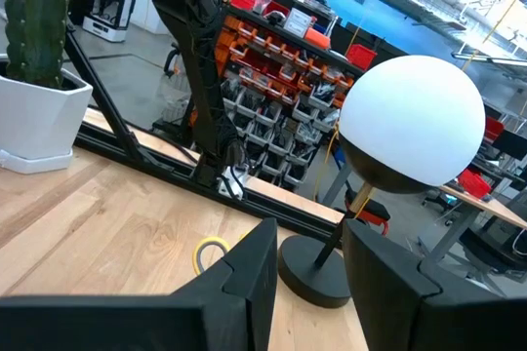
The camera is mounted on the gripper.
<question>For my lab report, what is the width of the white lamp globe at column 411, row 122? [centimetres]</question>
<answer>Roughly 18.4cm.</answer>
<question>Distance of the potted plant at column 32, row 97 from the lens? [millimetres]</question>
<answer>I'd say 425mm.</answer>
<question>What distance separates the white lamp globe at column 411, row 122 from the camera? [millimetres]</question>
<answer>398mm or so.</answer>
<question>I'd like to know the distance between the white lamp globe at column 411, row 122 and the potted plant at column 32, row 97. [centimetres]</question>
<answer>Looks like 50.8cm.</answer>
